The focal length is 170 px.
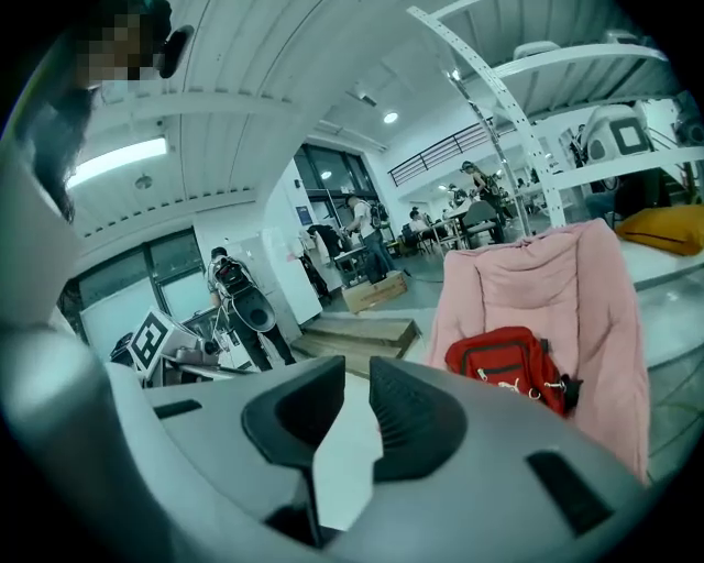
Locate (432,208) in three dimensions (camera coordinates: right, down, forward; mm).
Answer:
(2733, -2402, 5151)

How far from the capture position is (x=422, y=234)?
3.967m

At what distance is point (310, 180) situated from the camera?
410.9 cm

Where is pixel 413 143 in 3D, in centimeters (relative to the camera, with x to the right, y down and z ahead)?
(200.7, -454.2, 450.6)

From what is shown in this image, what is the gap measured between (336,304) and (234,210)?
2509mm

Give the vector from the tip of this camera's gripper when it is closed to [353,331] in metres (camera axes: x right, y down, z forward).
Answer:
(0.008, 0.554, 1.712)

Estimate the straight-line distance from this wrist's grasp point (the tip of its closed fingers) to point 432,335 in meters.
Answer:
0.519

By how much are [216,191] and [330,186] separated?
314.1 cm

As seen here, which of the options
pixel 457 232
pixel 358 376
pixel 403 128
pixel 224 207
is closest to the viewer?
pixel 358 376

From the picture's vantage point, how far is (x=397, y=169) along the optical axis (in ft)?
16.924

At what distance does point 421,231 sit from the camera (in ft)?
12.394

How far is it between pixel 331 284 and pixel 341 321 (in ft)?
4.533

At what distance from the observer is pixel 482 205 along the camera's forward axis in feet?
5.526

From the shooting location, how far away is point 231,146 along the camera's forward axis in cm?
145.9

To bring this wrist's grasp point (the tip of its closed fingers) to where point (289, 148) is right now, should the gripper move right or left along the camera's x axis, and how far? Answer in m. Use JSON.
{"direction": "left", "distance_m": 0.850}

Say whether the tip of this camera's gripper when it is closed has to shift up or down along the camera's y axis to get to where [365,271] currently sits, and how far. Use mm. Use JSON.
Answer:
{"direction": "up", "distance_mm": 143}

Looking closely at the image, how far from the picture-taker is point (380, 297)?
2075 mm

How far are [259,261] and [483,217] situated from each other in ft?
10.636

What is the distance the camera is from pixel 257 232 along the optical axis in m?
2.533

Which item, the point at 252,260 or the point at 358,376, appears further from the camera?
the point at 252,260

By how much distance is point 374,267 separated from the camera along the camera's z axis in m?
2.089

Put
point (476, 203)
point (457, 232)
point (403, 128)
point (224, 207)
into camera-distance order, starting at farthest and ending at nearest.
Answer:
point (403, 128) → point (224, 207) → point (457, 232) → point (476, 203)

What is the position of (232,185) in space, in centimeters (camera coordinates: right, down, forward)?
(-201.4, -154.6, 218.6)

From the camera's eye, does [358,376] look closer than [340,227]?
Yes

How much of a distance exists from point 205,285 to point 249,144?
2319 millimetres

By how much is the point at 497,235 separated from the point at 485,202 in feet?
2.485
